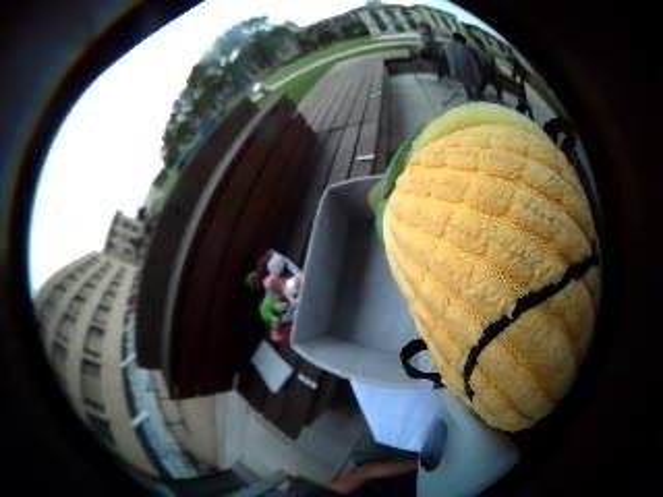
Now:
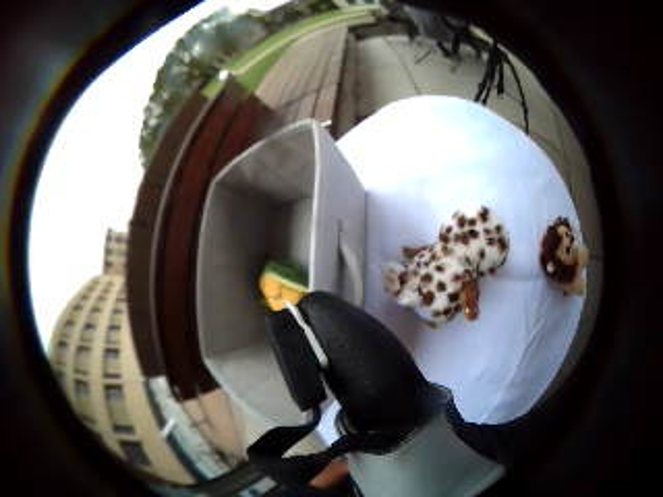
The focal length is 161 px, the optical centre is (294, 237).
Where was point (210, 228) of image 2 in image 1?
[320, 223]
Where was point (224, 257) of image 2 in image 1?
[325, 250]
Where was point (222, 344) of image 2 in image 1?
[307, 333]
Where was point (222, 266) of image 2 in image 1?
[323, 257]
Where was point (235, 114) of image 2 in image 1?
[284, 131]
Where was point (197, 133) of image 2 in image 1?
[250, 140]
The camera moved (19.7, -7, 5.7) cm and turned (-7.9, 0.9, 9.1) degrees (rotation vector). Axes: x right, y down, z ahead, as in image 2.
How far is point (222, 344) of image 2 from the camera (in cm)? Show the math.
Same point in image 1: (307, 333)
Lens distortion: too large to triangulate
Depth ≈ 27.1 cm
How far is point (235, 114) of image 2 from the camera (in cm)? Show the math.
Same point in image 1: (284, 131)
Lens distortion: too large to triangulate
Depth ≈ 97.7 cm
